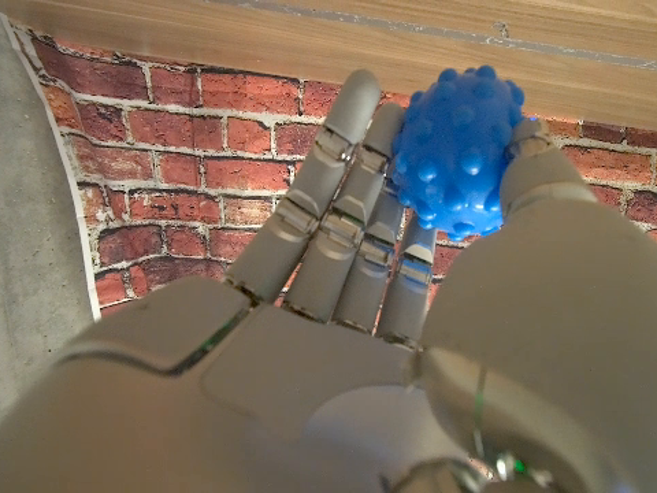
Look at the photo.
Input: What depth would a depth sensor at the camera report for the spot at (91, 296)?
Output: 22.3 inches
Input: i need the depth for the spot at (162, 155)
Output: 25.3 inches
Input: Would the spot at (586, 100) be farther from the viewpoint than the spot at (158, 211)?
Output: Nope
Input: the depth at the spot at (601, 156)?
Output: 20.4 inches
